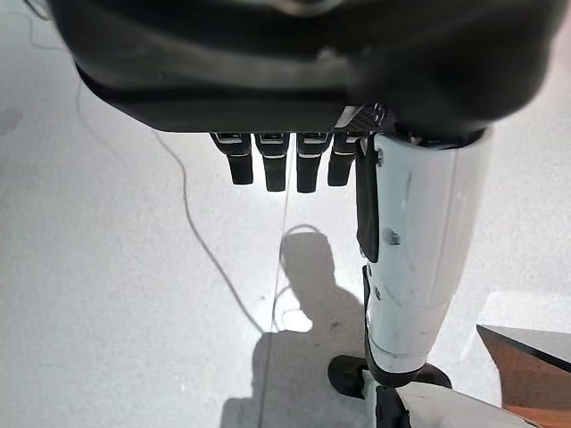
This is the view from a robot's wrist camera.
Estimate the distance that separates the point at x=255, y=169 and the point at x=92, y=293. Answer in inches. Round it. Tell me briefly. 16 in or so.
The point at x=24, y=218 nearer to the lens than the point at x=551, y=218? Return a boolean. false
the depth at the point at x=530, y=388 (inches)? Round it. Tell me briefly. Roughly 17 in.
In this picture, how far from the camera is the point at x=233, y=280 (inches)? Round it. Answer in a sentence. It's roughly 21 in from the lens.
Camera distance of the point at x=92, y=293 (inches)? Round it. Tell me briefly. Approximately 23 in.
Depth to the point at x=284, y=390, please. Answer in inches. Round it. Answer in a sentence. I'd estimate 19 in.
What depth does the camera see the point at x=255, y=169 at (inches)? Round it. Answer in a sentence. Its depth is about 24 in.
